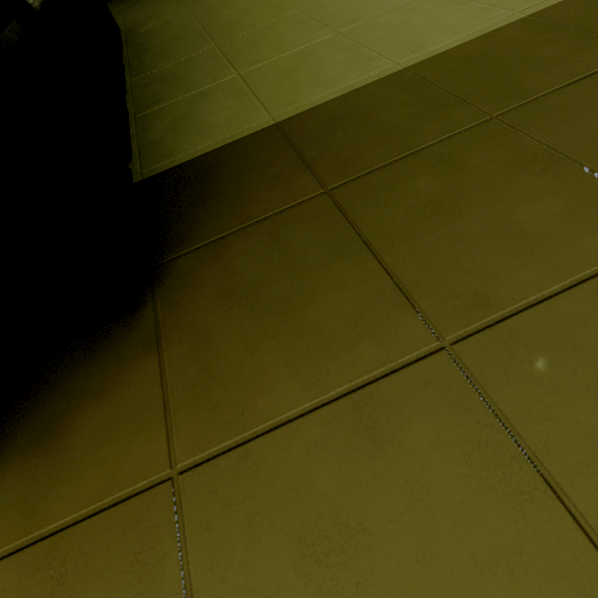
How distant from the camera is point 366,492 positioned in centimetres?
47

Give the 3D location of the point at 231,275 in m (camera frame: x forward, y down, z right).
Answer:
(0.76, -0.06, -0.16)

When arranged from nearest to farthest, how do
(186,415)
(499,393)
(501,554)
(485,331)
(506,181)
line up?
(501,554), (499,393), (485,331), (186,415), (506,181)

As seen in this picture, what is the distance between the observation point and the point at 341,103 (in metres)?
1.09

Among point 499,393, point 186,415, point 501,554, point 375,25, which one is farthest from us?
point 375,25

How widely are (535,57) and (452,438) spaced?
1.19 meters

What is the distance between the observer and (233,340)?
2.17 ft

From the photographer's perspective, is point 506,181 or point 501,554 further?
point 506,181

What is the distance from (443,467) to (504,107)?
0.95m

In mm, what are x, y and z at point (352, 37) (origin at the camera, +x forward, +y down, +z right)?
(1383, -1149, 235)

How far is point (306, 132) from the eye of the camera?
1.03 metres

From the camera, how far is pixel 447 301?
0.60m

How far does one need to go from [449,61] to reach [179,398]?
1.33 metres

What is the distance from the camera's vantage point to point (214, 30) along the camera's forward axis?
1.89 meters

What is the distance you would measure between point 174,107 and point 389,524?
1.62 m

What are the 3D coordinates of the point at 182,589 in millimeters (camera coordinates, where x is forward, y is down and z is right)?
(458, 396, -160)

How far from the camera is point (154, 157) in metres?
1.17

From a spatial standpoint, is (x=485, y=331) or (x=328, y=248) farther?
(x=328, y=248)

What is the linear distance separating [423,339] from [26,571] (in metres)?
0.73

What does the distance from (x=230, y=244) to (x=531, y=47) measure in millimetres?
1161

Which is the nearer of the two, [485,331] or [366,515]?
[366,515]

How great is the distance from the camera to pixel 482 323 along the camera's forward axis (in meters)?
0.56

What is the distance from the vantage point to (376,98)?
1054mm
